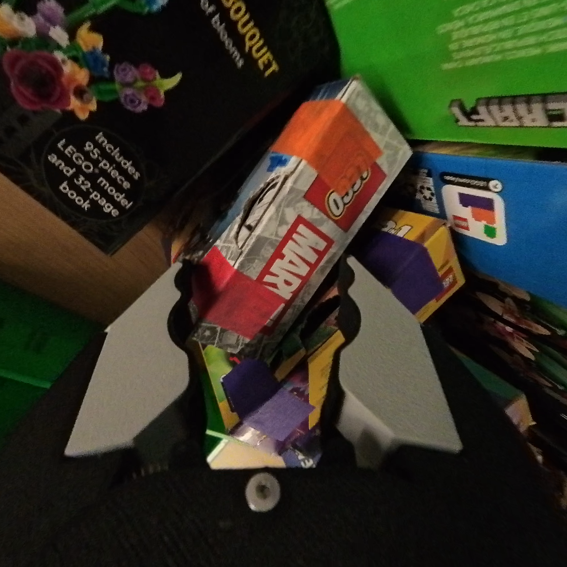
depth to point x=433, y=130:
0.125 m
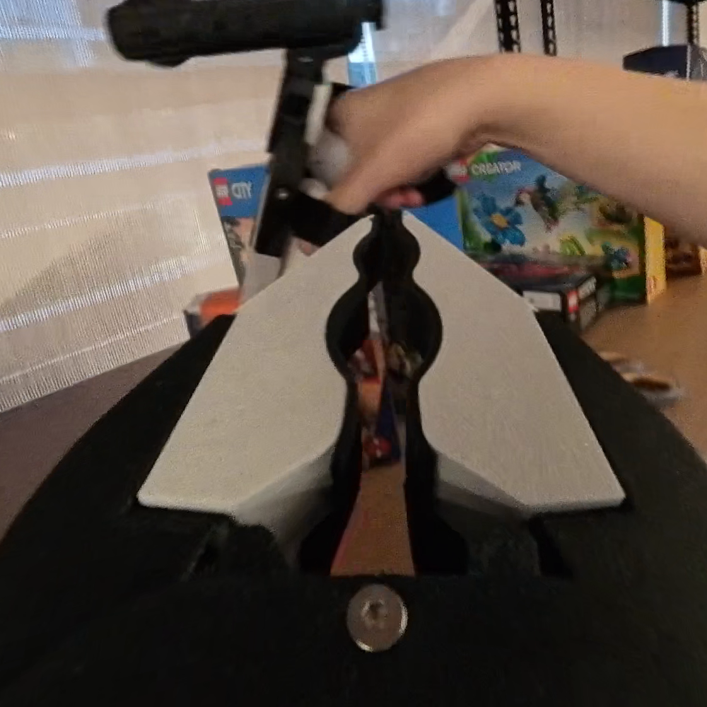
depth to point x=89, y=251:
0.620 m
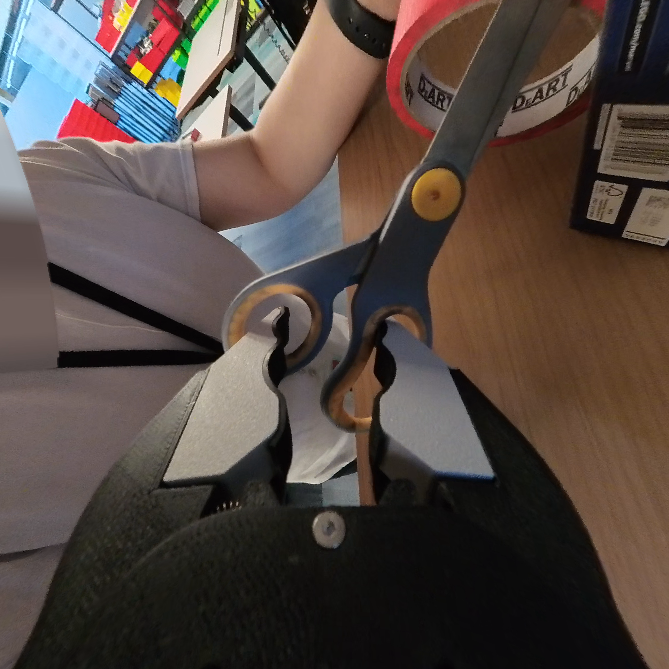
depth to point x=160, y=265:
0.324 m
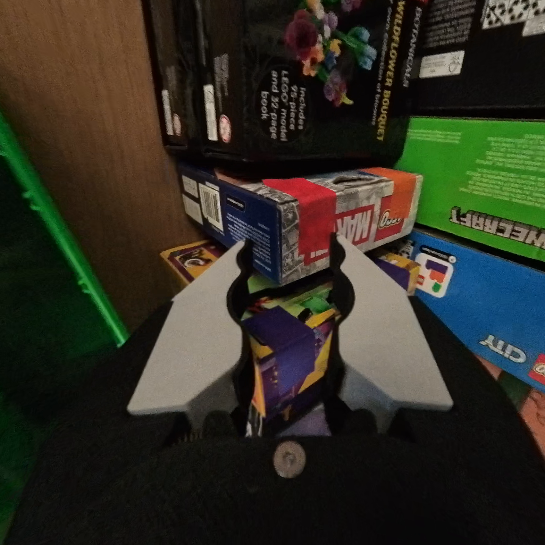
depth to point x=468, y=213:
0.172 m
